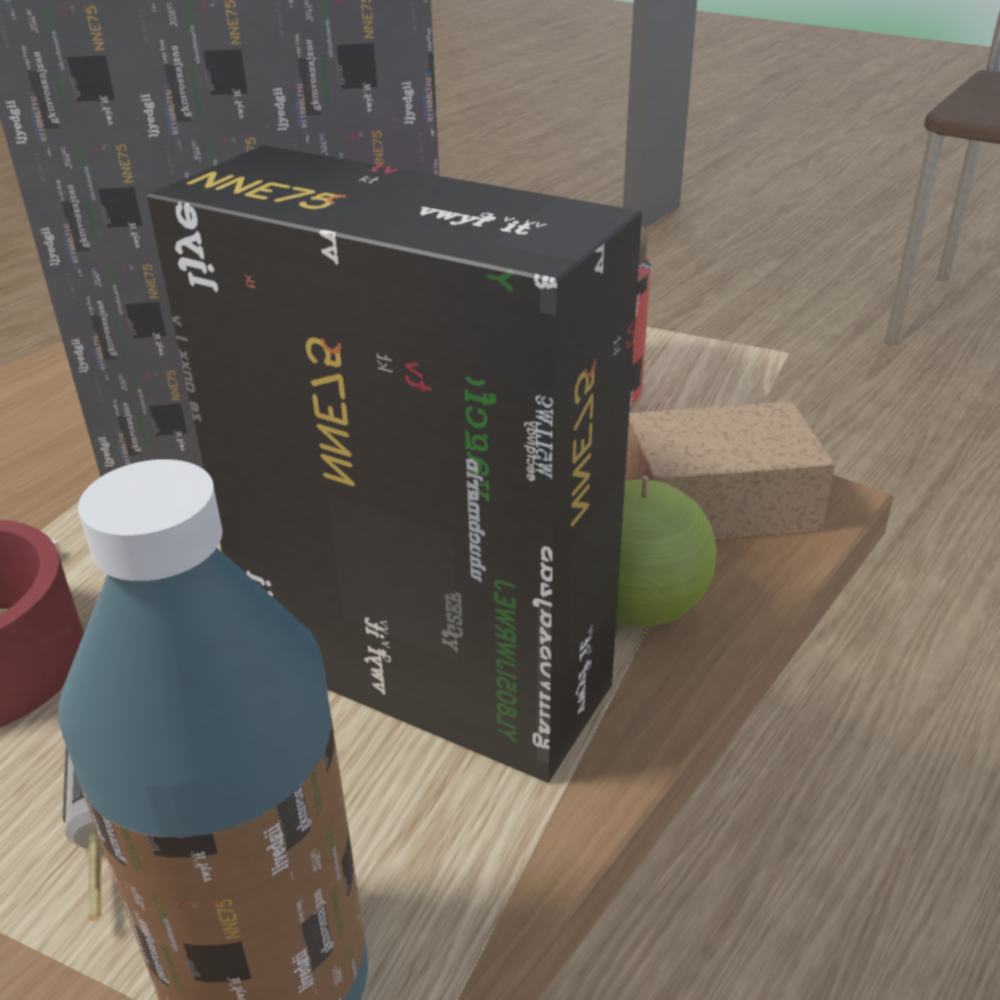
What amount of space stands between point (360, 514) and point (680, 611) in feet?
0.527

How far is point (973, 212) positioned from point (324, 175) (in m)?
2.839

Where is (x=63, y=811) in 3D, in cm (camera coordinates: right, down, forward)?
(-16.3, 11.6, 39.9)

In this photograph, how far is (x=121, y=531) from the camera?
0.235m

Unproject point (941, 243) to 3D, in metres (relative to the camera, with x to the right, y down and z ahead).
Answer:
(1.092, -0.634, 2.646)

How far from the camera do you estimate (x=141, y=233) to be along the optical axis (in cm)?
48.3

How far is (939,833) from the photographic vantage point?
122.8cm

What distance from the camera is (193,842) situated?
10.48 inches

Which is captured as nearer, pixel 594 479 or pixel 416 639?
pixel 594 479

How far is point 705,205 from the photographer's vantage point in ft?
9.468

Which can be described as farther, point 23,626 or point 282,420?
point 23,626

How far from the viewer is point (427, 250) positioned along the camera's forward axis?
1.047 ft

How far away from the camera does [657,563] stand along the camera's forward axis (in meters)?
0.459

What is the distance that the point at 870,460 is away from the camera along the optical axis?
186.1cm

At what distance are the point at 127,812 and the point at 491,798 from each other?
7.26 inches

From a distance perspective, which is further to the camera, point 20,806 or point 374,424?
point 20,806

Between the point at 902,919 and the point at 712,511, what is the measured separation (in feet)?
2.659
